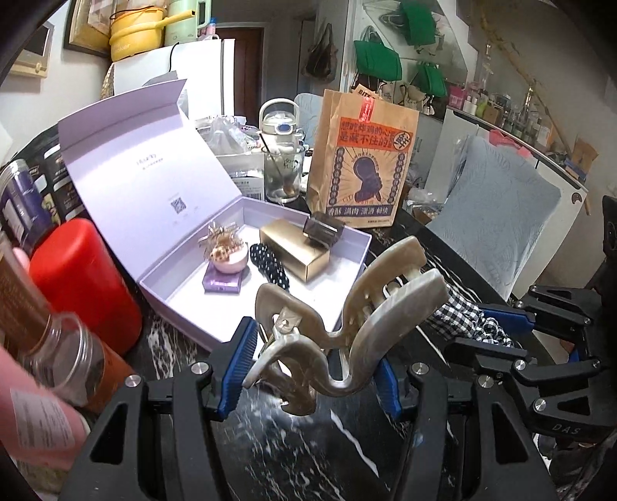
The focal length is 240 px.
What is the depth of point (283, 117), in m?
0.463
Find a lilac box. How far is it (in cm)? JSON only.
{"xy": [146, 176], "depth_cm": 25.2}
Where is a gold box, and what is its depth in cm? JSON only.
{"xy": [303, 256], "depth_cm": 30.6}
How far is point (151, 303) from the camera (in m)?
0.246
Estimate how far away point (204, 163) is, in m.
0.328
